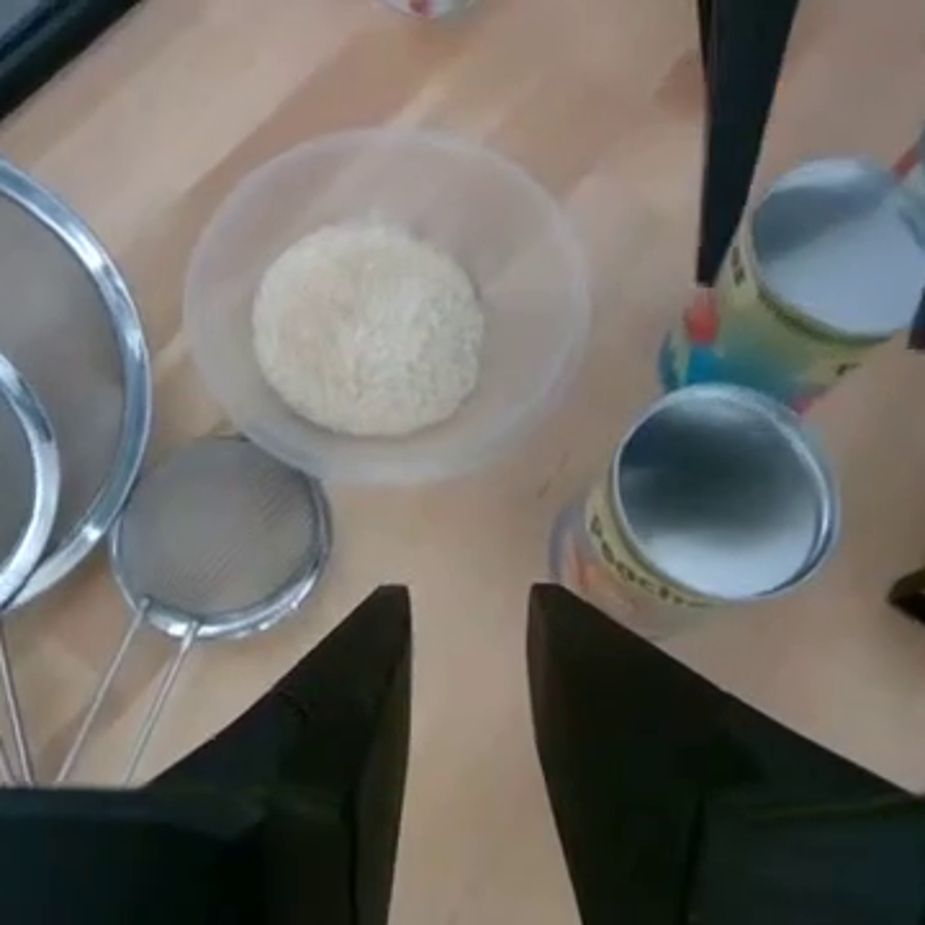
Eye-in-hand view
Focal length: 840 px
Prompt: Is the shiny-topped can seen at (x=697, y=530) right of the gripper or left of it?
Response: right

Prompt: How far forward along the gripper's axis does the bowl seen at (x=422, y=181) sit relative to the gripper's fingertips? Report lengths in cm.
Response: about 28.5 centimeters

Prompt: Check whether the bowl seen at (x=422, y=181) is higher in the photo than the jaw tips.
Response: yes

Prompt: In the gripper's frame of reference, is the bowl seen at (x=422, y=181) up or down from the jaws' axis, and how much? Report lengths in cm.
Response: up by 5.1 centimeters

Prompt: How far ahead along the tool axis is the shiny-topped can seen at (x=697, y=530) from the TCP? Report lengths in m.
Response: about 0.119 meters

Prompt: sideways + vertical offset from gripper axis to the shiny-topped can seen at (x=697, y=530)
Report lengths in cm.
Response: right by 7.7 centimeters, then down by 4.1 centimeters

